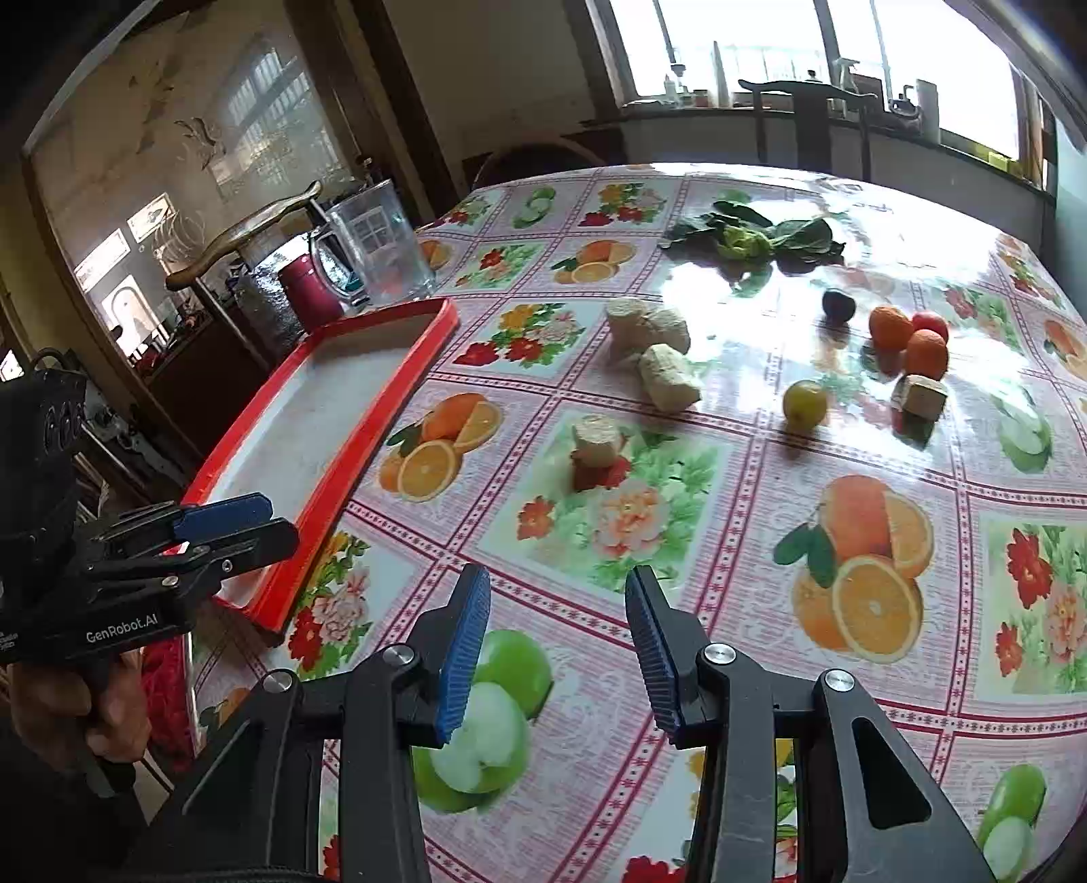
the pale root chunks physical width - 2.9 cm
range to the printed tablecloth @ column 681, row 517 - 18.5 cm
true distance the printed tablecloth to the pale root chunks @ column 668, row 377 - 7.5 cm
